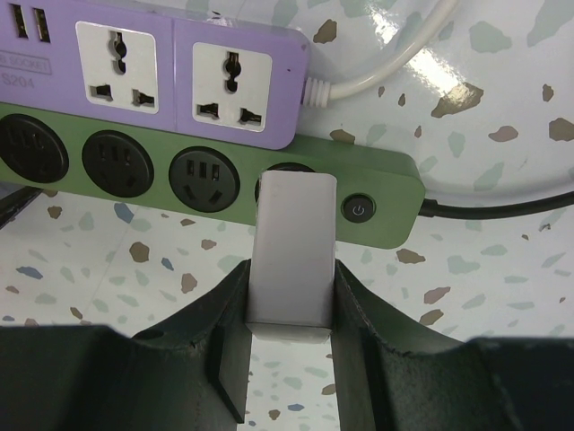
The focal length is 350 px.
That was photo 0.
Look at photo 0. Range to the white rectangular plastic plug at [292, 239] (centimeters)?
Estimated at 12.9 centimeters.
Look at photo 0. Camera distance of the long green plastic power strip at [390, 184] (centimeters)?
Its depth is about 17.3 centimeters.
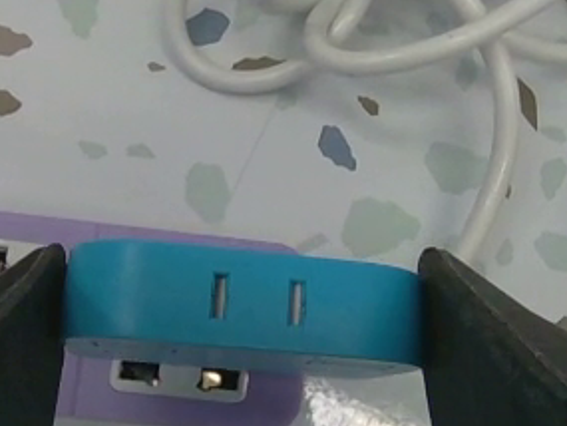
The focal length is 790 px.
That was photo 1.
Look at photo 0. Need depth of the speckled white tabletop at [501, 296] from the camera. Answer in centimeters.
Estimated at 24.2 centimeters.
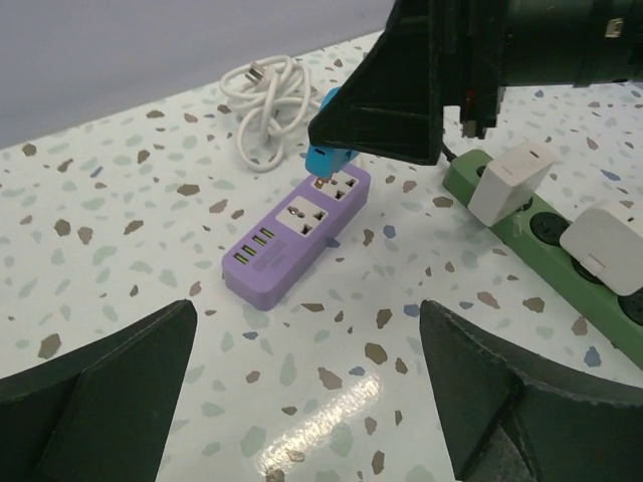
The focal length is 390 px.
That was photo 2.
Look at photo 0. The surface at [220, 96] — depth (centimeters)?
I'd estimate 15.5 centimeters.
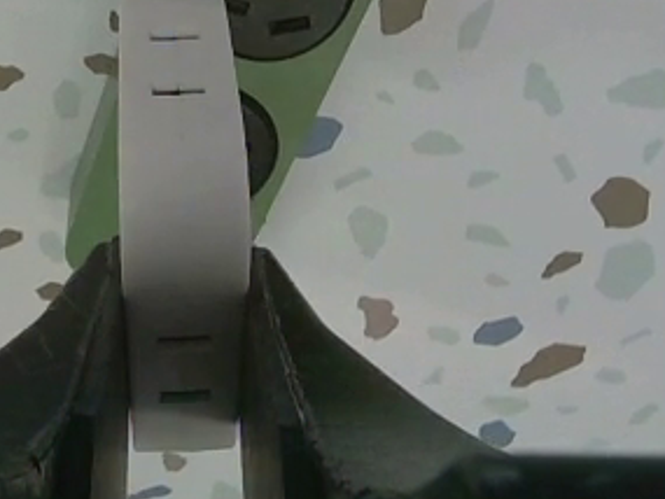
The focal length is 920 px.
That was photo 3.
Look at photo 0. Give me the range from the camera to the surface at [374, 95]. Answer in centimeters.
17.8 centimeters.
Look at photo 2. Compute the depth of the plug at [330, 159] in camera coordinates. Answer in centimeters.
The depth is 24.3 centimeters.
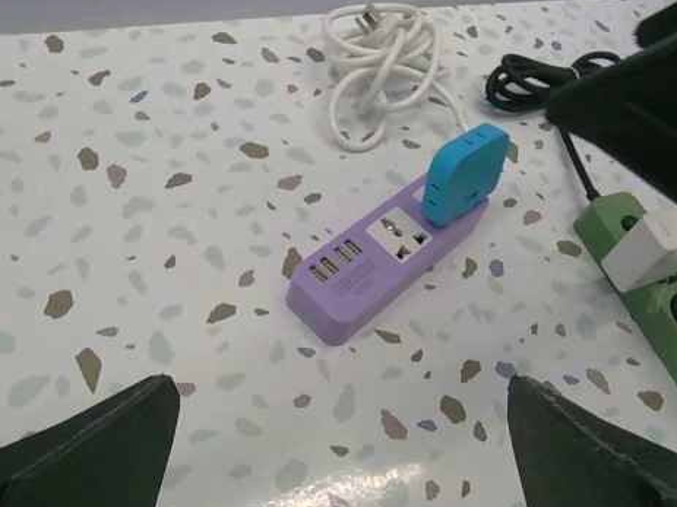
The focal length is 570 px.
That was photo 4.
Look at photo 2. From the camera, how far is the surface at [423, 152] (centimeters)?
About 19.6 centimeters.
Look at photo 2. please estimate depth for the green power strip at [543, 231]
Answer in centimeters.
That's 33.9 centimeters.
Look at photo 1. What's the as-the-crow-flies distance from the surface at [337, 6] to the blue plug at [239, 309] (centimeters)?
~13.6 centimeters
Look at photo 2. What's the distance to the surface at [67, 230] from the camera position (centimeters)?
About 34.1 centimeters from the camera.
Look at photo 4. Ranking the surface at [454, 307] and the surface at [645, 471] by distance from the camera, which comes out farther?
The surface at [454, 307], by depth.
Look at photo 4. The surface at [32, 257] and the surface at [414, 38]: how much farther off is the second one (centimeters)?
10.8 centimeters more distance.
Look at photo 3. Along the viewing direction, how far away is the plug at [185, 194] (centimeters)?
It's about 12.4 centimeters away.
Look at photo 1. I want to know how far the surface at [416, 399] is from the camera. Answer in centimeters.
Approximately 23.1 centimeters.
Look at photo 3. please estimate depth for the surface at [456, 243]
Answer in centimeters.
It's roughly 28.4 centimeters from the lens.
